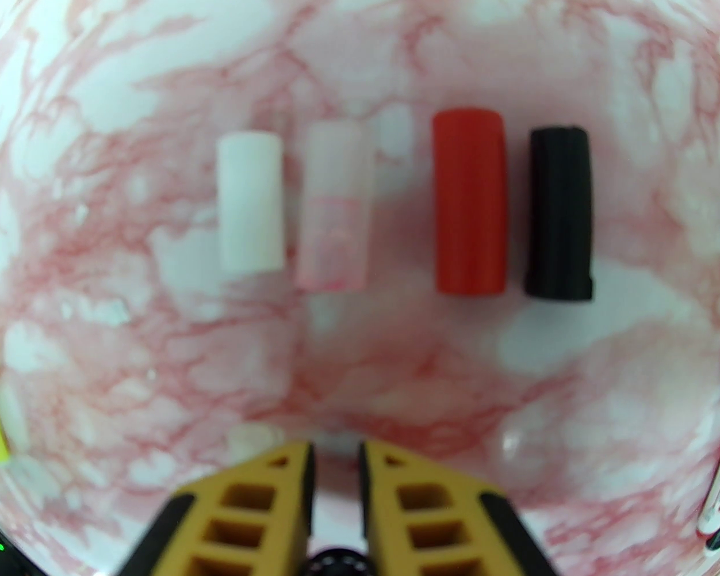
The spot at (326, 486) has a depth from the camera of 100 millimeters.
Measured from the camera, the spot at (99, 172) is 99 millimeters away.
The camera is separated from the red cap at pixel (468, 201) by 73 millimeters.
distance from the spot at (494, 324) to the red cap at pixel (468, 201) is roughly 32 millimeters
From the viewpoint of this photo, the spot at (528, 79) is 78 millimeters away.
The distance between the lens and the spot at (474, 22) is 78 millimeters.
